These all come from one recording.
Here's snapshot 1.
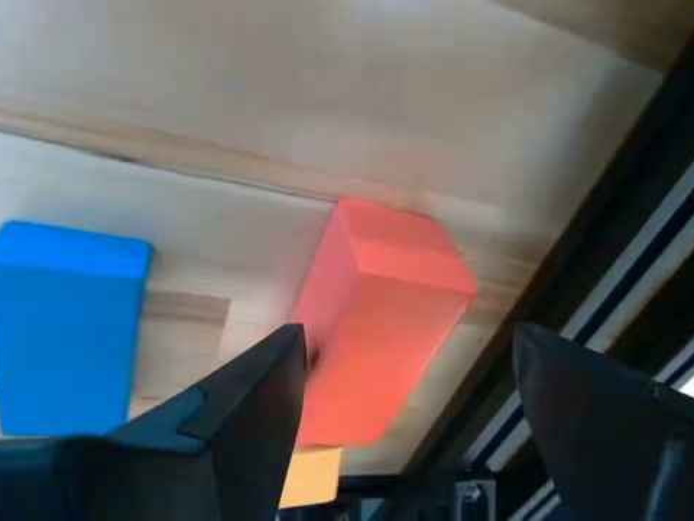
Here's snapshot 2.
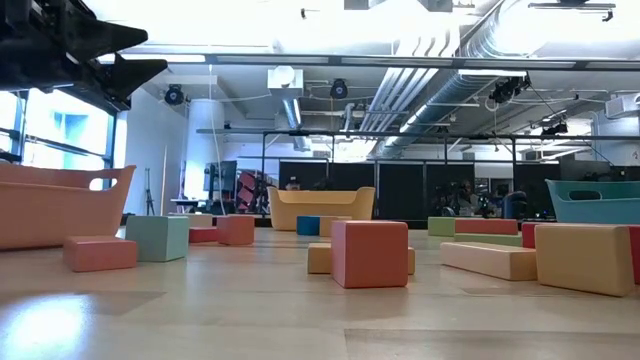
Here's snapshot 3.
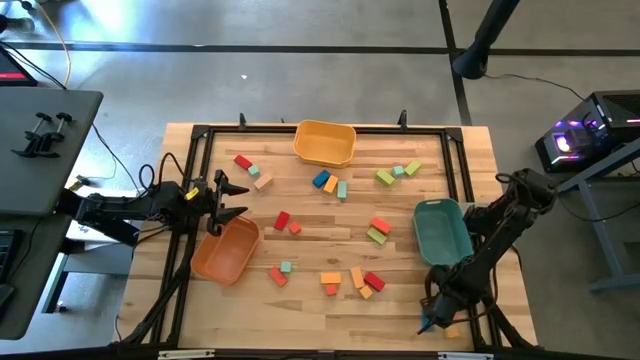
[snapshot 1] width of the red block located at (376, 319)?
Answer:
3.8 cm
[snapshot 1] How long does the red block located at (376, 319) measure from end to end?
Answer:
6.7 cm
